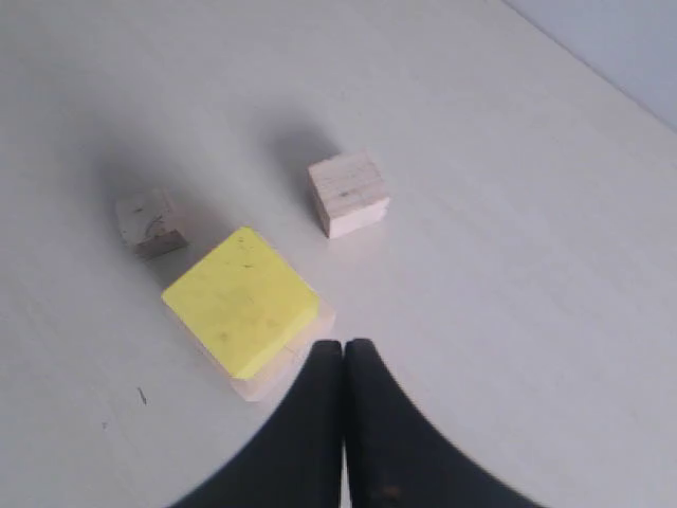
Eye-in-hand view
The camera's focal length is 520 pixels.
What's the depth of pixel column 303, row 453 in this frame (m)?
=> approximately 0.073 m
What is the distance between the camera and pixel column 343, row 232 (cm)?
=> approximately 42.8 cm
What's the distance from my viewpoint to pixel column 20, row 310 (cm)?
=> approximately 41.1 cm
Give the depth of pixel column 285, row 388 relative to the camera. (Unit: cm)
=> approximately 39.6 cm
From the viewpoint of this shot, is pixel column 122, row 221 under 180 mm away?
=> no
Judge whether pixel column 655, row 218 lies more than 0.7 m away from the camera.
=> no
